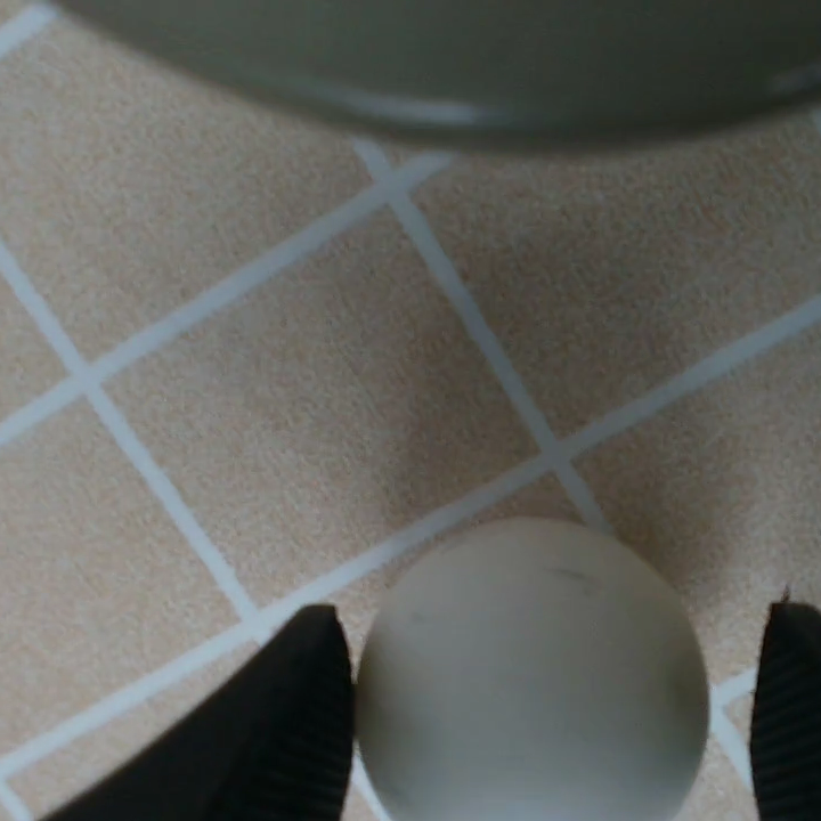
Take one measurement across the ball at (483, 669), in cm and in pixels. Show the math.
Actual span ≈ 3.7 cm
Endpoints: (359, 669), (705, 669)
Span in pixels = 705 - 359 = 346 px
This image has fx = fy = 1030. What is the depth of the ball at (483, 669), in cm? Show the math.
Distance from the camera = focal length · actual span / span in pixels = 1030 · 3.7 / 346 = 11.0 cm
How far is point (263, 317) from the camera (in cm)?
13.0
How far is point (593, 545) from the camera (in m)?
0.115
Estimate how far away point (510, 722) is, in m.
0.101
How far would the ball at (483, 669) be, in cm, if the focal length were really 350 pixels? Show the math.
Distance from the camera = focal length · actual span / span in pixels = 350 · 3.7 / 346 = 3.7 cm
